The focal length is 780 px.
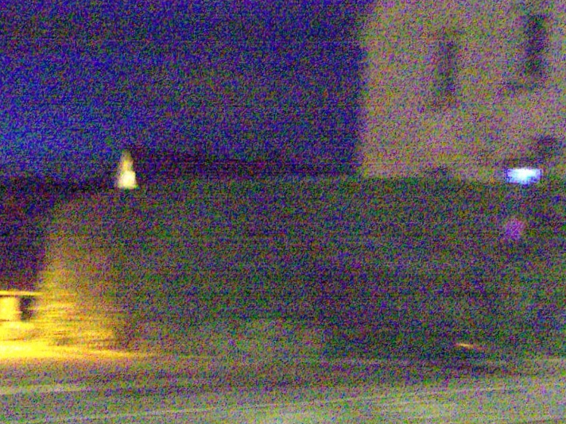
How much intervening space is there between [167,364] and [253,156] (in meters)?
41.3

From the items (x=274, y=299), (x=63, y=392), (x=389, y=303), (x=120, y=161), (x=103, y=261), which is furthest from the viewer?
(x=120, y=161)

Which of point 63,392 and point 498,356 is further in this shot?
point 498,356

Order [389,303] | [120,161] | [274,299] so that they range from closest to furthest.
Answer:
[389,303], [274,299], [120,161]

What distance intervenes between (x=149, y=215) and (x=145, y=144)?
33.9 m

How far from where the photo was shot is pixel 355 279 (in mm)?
11609

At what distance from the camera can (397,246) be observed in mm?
11468

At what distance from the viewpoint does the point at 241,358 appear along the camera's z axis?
1119cm

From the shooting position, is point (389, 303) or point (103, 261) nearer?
point (389, 303)

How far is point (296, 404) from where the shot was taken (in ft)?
24.7

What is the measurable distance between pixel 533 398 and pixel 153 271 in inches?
295

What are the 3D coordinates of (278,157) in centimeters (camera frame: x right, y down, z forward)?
(-27, -338, 5201)

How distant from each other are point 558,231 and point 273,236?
175 inches

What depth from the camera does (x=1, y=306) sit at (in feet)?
103

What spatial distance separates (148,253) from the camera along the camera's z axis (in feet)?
45.8

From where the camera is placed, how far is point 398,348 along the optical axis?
38.2 ft

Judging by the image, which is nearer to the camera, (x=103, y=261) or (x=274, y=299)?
(x=274, y=299)

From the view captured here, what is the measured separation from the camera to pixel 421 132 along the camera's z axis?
64.1 feet

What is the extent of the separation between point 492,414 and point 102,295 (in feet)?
32.8

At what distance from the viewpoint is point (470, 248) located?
11.5m

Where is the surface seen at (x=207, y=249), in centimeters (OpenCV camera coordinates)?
(-124, 60, 1283)

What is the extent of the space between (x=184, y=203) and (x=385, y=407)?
6.56m

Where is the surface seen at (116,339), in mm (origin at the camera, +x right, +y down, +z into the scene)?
(-3363, 2489, 15662)
